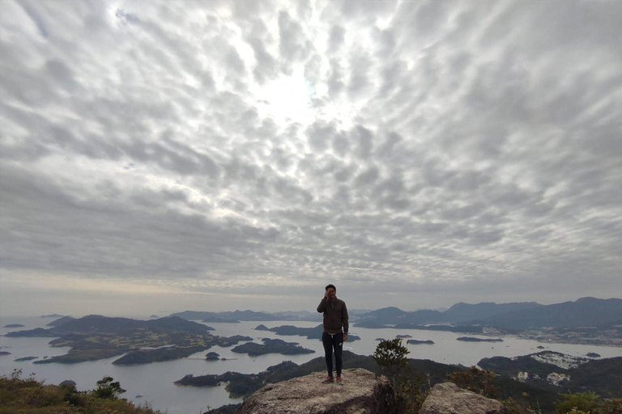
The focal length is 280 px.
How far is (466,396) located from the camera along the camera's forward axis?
8.63m

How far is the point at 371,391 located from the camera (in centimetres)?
923

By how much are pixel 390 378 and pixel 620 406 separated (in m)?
7.39

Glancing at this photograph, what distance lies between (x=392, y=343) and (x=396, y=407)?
8.09 feet

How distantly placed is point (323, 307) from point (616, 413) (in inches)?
305

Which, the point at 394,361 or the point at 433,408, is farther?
the point at 394,361

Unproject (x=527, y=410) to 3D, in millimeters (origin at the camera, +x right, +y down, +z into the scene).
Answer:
(7180, 6751, 9359)

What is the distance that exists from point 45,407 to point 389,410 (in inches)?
570

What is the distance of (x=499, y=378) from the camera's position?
7225 cm

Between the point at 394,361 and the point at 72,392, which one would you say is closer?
the point at 394,361

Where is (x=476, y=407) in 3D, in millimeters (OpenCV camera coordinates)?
(4621, 5593, 7879)

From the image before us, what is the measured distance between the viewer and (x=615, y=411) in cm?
689

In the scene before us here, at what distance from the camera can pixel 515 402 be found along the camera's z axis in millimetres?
10156

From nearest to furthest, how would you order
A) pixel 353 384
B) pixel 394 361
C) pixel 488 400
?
pixel 488 400 → pixel 353 384 → pixel 394 361

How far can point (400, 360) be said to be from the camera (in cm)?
1173

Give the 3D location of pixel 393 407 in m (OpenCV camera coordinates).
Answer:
(2.88, 7.05, 9.90)

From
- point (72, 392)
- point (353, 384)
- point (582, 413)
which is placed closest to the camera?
point (582, 413)

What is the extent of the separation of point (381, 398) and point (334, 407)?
260cm

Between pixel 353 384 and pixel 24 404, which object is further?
pixel 24 404

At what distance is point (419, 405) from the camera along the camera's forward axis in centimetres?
973

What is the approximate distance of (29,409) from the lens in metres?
11.6

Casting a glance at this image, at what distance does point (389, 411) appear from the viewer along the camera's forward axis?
32.4 ft

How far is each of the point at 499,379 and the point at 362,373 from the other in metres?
83.0
